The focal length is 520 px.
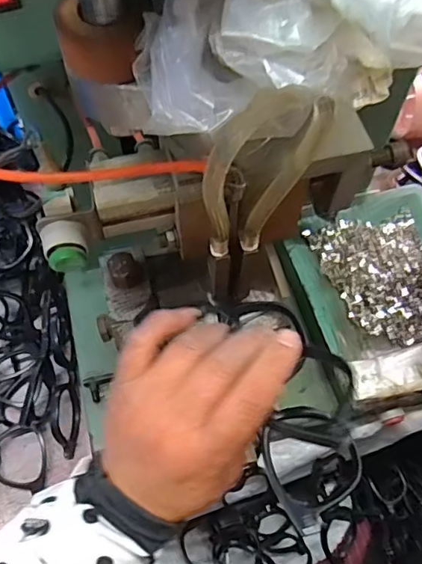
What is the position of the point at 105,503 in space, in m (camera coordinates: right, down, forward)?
(-0.055, 0.115, 0.263)

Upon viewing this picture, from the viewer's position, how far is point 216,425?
0.235 metres

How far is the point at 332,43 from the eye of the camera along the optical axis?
0.161 metres

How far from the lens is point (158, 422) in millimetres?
243

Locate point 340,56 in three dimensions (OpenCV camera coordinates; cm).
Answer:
(3.7, -6.6, 16.2)

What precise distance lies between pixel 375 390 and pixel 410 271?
0.131 meters

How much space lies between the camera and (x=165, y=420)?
243 mm

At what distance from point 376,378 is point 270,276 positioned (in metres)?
0.151

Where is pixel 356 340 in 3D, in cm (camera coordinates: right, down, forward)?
(12.3, 5.2, 45.9)

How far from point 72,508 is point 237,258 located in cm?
15.7

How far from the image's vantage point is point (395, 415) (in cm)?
46.5

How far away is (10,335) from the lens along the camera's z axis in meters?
0.507

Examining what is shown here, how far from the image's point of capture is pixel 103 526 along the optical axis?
10.26 inches

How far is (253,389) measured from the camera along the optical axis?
0.235 meters

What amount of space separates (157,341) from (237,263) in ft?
0.191

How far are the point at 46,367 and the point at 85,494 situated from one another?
0.228m

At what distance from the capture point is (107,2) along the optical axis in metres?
0.175
